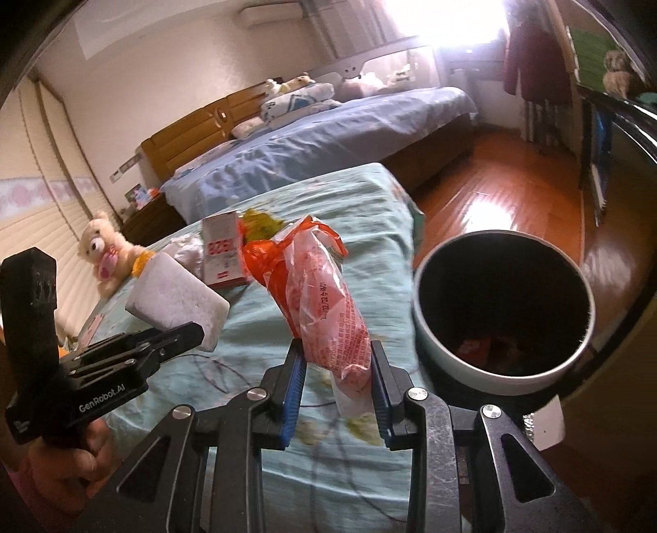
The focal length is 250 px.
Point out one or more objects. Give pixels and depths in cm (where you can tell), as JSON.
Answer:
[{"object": "round bin", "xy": [504, 376]}, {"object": "teddy bear", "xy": [104, 254]}, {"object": "blue bed", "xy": [319, 136], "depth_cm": 74.5}]

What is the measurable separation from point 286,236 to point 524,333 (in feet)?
1.074

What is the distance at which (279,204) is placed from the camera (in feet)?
1.417

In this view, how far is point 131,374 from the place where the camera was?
0.316 feet

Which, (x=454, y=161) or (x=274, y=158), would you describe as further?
(x=454, y=161)

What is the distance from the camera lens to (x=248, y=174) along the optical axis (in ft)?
2.116

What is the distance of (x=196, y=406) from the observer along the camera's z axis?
0.585 ft

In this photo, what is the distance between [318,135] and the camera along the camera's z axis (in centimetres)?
74.5

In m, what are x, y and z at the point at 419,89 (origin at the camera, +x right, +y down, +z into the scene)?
(0.595, -1.333, 1.306)

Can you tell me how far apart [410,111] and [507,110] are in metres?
1.629

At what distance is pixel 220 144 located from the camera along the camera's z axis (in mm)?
2158

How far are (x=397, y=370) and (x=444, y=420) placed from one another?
3.4 centimetres

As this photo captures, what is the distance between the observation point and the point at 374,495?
0.330 ft

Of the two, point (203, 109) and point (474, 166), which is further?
point (203, 109)

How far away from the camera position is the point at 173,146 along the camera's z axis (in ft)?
6.134

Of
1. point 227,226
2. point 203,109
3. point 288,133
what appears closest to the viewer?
point 227,226

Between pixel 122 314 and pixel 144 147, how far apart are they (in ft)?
7.819

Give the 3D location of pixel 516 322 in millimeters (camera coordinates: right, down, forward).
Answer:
(251, 57, 279)
